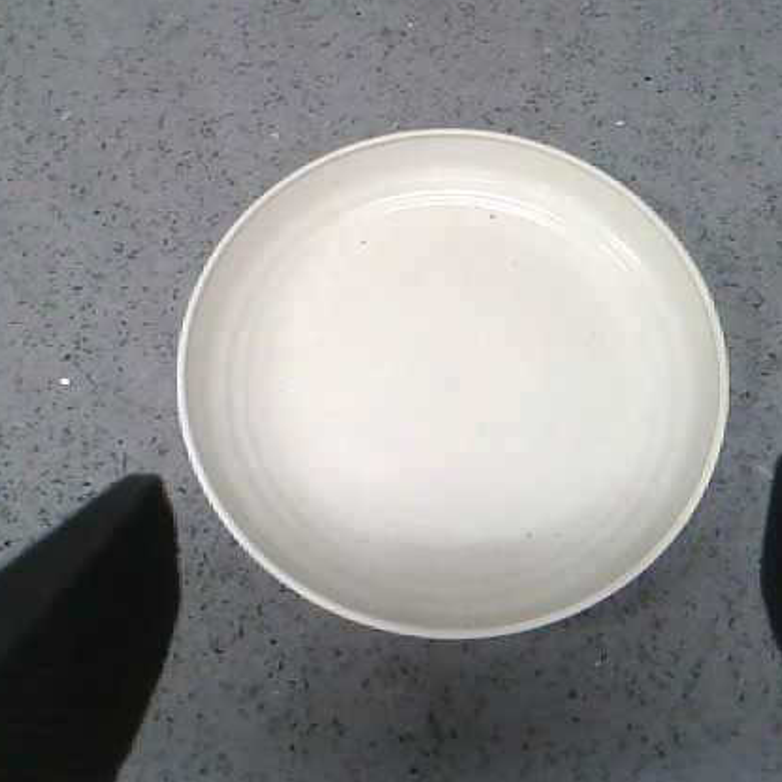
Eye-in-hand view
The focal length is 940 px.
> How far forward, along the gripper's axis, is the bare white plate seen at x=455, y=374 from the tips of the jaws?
About 211 millimetres.
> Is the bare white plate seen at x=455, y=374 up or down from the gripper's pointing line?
Down.
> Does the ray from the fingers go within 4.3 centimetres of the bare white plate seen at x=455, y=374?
nope
